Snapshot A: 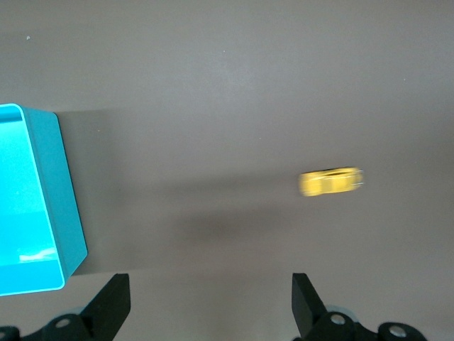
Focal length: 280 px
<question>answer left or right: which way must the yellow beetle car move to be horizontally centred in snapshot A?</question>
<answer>Left.</answer>
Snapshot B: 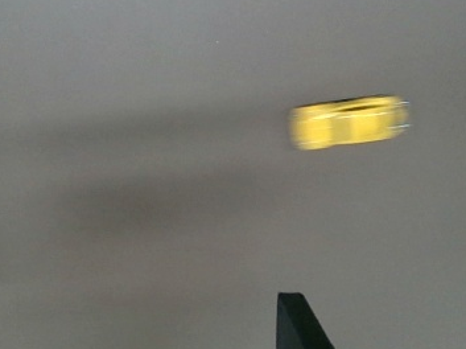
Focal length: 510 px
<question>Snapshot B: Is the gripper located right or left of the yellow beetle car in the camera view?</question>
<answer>Left.</answer>
